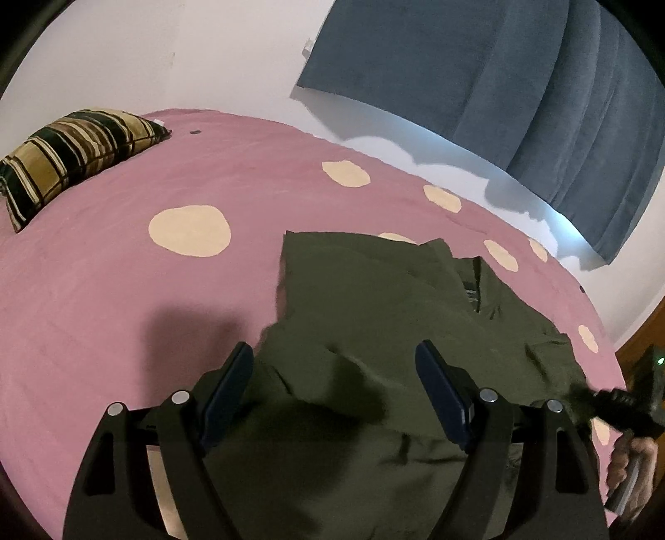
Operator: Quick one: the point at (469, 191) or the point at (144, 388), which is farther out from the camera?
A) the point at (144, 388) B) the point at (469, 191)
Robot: B)
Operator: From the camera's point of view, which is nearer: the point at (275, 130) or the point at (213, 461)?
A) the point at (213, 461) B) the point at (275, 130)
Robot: A)
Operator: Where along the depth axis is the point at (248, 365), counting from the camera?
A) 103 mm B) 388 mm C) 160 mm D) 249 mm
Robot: A)
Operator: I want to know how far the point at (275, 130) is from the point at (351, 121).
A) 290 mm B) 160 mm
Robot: A)
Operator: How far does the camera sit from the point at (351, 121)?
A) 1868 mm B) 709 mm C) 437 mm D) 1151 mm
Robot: B)
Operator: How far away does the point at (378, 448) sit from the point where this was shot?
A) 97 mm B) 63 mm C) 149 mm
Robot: C)
